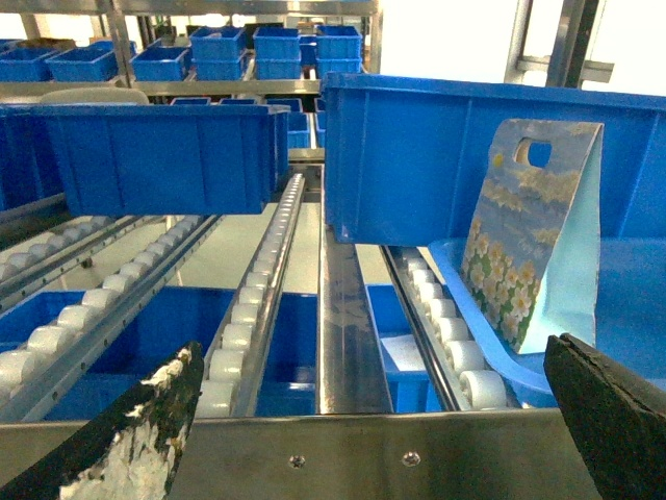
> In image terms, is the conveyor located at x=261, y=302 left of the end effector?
yes
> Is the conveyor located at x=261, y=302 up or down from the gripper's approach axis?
down
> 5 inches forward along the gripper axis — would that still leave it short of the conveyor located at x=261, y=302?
yes
